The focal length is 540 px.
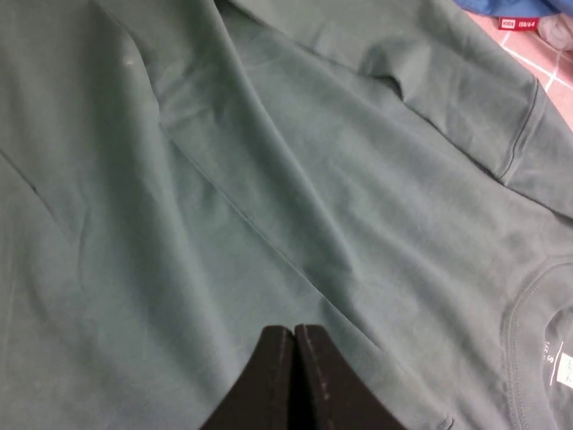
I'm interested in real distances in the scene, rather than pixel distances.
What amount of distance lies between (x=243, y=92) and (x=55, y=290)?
0.538 feet

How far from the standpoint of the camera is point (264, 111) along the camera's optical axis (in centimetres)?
34.3

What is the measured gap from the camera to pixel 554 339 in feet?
1.116

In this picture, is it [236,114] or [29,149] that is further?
[236,114]

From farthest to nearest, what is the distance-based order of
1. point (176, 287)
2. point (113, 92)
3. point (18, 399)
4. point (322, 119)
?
point (322, 119), point (113, 92), point (176, 287), point (18, 399)

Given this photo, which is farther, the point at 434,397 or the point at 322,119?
the point at 322,119

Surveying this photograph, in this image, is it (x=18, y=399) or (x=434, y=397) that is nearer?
(x=18, y=399)

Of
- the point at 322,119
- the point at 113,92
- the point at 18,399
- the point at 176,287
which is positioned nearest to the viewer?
the point at 18,399

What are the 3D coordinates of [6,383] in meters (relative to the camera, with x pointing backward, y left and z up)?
(-0.240, 0.125, -0.075)

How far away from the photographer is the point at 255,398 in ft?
0.276

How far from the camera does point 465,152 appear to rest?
0.387 meters

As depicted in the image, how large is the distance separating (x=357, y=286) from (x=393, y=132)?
11.9 cm

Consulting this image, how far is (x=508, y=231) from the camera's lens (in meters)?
0.367

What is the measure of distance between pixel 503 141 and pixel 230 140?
20.6 cm

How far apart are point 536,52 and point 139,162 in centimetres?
34.8

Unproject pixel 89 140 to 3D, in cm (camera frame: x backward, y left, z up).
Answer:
(-30.3, 11.1, 4.2)

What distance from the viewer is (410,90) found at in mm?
397

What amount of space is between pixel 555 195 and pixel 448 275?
121 mm

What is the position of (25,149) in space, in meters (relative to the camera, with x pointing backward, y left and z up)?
(-0.290, 0.140, 0.035)

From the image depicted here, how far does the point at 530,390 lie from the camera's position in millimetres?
319

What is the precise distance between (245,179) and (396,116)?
0.127 metres

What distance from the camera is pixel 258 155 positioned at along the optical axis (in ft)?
1.089

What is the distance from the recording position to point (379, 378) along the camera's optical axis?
0.293 metres
